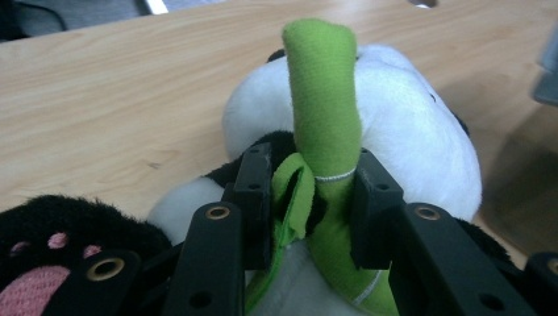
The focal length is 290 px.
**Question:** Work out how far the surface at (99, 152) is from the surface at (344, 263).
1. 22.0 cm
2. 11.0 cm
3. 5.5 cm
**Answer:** 1

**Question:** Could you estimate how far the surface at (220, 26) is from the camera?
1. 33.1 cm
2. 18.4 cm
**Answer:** 1

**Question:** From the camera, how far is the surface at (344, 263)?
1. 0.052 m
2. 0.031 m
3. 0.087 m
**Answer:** 3

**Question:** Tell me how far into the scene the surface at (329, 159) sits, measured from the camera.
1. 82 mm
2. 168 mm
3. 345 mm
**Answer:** 1

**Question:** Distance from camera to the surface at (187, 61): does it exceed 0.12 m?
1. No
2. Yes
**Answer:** 2

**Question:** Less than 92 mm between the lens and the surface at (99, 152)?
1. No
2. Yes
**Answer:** 1

